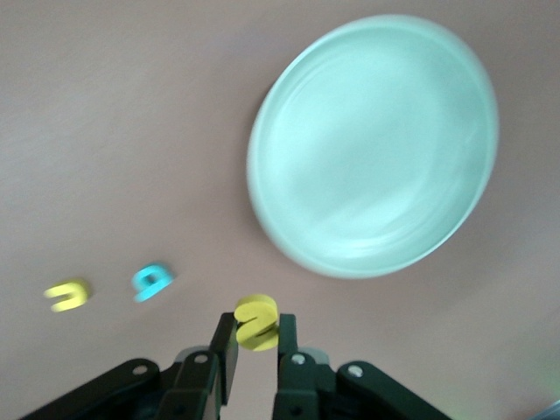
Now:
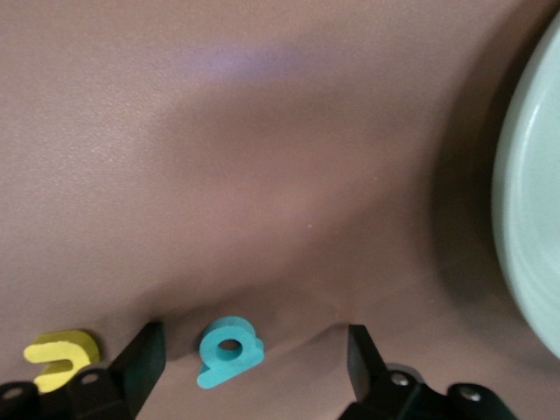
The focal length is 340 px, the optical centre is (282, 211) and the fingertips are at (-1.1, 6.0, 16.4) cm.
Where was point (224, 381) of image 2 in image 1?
[148, 297]
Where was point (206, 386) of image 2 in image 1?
[141, 300]
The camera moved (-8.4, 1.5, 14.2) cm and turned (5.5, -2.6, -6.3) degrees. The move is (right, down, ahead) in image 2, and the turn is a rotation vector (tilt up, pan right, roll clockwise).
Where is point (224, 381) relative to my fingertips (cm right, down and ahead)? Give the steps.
In image 1: (148, 297)
Lens distortion: small
With the camera's turn undone = (148, 297) rotated by (-5.5, 2.6, 6.3) degrees = (152, 316)
Shift in x = 152 - 224 = -72 px
Pixels from centre = 152 - 282 = -130 px
Depth = (focal length * move right - pixels from centre * move ahead) / shift = (340 * (-8.4) - (-130) * 14.2) / (-72) = (-2856 - (-1846)) / (-72) = -1010 / (-72) = 14.0 cm
Right of the camera = (x - centre x) * depth / focal length = (224 - 282) * 14.0 / 340 = -2.4 cm
Down from the camera = (y - centre y) * depth / focal length = (381 - 211) * 14.0 / 340 = 7.0 cm
From the fingertips = (right, down, depth) - fingertips = (-2.4, 7.0, 14.0) - (-1.1, 6.0, 16.4) = (-1.3, 1.0, -2.4) cm
Between the fingers? yes
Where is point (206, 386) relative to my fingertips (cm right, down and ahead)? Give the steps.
In image 1: (141, 300)
Lens distortion: small
With the camera's turn undone = (141, 300) rotated by (-5.5, 2.6, 6.3) degrees = (144, 318)
Shift in y = 318 - 386 = -68 px
Pixels from centre = 318 - 211 = 107 px
Depth = (focal length * move down - pixels from centre * move ahead) / shift = (340 * 1.5 - 107 * 14.2) / (-68) = (510 - 1519.4) / (-68) = -1009.4 / (-68) = 14.8 cm
Right of the camera = (x - centre x) * depth / focal length = (206 - 282) * 14.8 / 340 = -3.3 cm
Down from the camera = (y - centre y) * depth / focal length = (386 - 211) * 14.8 / 340 = 7.6 cm
From the fingertips = (right, down, depth) - fingertips = (-3.3, 7.6, 14.8) - (-1.1, 6.0, 16.4) = (-2.2, 1.6, -1.6) cm
Between the fingers? maybe
